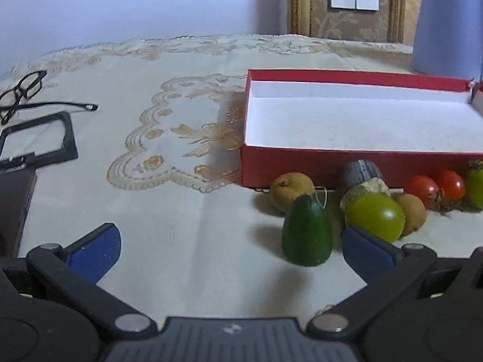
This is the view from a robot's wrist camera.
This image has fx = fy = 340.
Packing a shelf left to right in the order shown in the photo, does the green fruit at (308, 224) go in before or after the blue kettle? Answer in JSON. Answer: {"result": "before"}
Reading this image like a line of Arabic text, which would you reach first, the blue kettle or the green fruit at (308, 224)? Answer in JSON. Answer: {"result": "the blue kettle"}
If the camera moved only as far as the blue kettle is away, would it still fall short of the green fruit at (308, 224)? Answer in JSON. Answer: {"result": "no"}
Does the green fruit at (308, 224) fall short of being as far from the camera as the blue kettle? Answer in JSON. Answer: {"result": "yes"}
